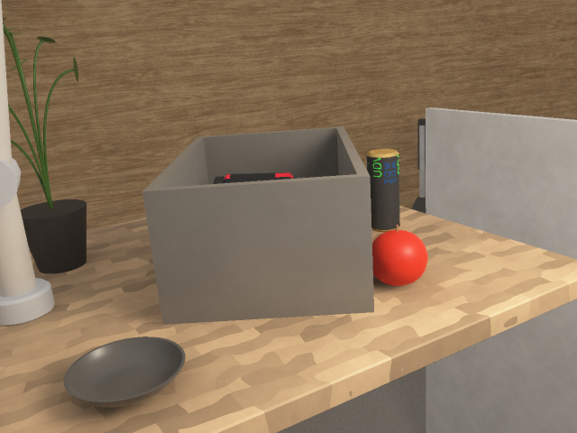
1. how far between the bowl near (x=124, y=372) and the can near (x=384, y=188)
Roughly is fine. Tell me briefly.
Estimated: 52 cm.
2. closest to cam between the bowl near (x=124, y=372) and the can near (x=384, y=188)? Tell me briefly.
The closer one is the bowl.
3. Range to the spot at pixel (x=378, y=224)? Roughly is fine. Tell me briefly.
It's roughly 97 cm from the lens.
4. I'm checking: the spot at pixel (x=201, y=273) further than 100 cm from the camera?
No.
5. Based on this photo, what's the distance between the spot at pixel (x=52, y=317) and the spot at pixel (x=325, y=280)? Roughly is fine. Tell me briefly.
Roughly 36 cm in a straight line.
6. Quick one: depth of the spot at pixel (x=52, y=317)? Roughly is fine. Tell me briefly.
It's 75 cm away.
7. Now find how far the spot at pixel (x=378, y=224) is from the spot at pixel (x=119, y=240). Roughly is fine. Tell me briefly.
Approximately 46 cm.
